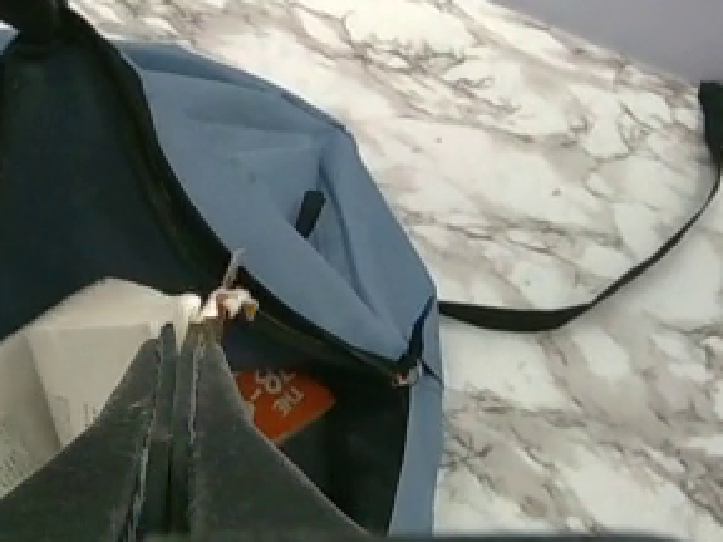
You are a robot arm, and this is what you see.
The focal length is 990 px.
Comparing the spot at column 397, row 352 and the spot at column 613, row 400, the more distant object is the spot at column 613, row 400.
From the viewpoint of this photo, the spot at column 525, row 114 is seventy-four centimetres away.
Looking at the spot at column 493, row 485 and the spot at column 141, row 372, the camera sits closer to the spot at column 141, row 372.
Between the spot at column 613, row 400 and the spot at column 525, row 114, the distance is twenty-three centimetres.
